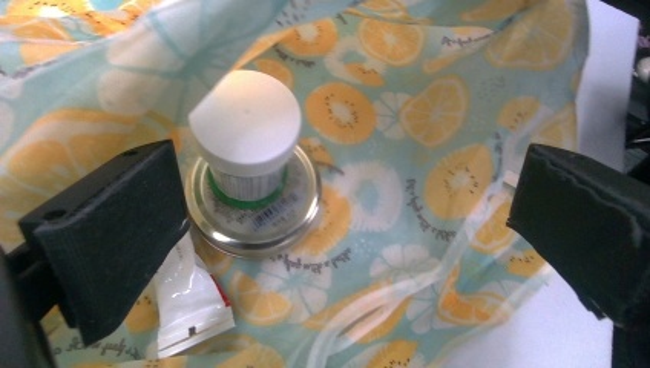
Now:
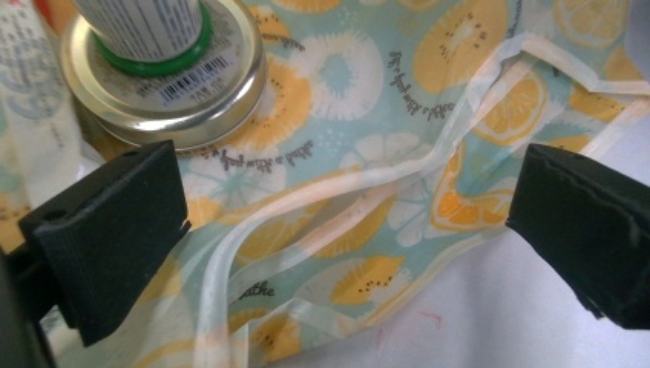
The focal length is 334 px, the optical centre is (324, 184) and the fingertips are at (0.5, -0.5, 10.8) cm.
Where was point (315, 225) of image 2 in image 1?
[358, 320]
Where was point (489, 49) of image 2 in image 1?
[480, 195]
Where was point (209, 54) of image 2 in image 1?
[285, 190]
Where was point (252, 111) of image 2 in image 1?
[310, 228]
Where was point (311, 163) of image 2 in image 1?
[350, 266]
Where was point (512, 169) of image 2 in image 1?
[496, 274]
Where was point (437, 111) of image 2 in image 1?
[443, 234]
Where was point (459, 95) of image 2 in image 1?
[459, 226]
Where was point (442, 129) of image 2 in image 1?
[447, 249]
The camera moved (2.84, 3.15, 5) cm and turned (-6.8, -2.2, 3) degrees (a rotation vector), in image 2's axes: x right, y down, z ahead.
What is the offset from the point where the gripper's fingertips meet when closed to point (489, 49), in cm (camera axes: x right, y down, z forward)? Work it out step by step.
Same point in image 1: (480, 195)
Lens distortion: small
Without the rotation = (480, 195) rotated by (6.8, 2.2, -3) degrees = (496, 146)
Shift in y = 146 − 49 = 97 px
Pixels from centre = 146 − 184 = -38 px
Depth = (focal length × move down − pixels from centre × move ahead) / shift = (334 × 3.15 − (-38) × 5) / 97 = (1052.1 − (-190)) / 97 = 1242.1 / 97 = 12.8 cm
Right of the camera = (x − centre x) × depth / focal length = (489 − 324) × 12.8 / 334 = 6.3 cm
Down from the camera = (y − centre y) × depth / focal length = (49 − 184) × 12.8 / 334 = -5.2 cm
From the fingertips = (right, down, depth) − fingertips = (6.3, -5.2, 12.8) − (0.5, -0.5, 10.8) = (5.8, -4.7, 2.0) cm
Is that point where the fingertips would close? no
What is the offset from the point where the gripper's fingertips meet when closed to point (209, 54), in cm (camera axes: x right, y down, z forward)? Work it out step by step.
Same point in image 1: (285, 190)
Lens distortion: small
Without the rotation = (285, 190) rotated by (6.8, 2.2, -3) degrees = (297, 152)
Shift in y = 152 − 54 = 98 px
Pixels from centre = 152 − 184 = -32 px
Depth = (focal length × move down − pixels from centre × move ahead) / shift = (334 × 3.15 − (-32) × 5) / 98 = (1052.1 − (-160)) / 98 = 1212.1 / 98 = 12.4 cm
Right of the camera = (x − centre x) × depth / focal length = (209 − 324) × 12.4 / 334 = -4.3 cm
Down from the camera = (y − centre y) × depth / focal length = (54 − 184) × 12.4 / 334 = -4.8 cm
From the fingertips = (right, down, depth) − fingertips = (-4.3, -4.8, 12.4) − (0.5, -0.5, 10.8) = (-4.8, -4.3, 1.6) cm
Is that point where the fingertips would close? no
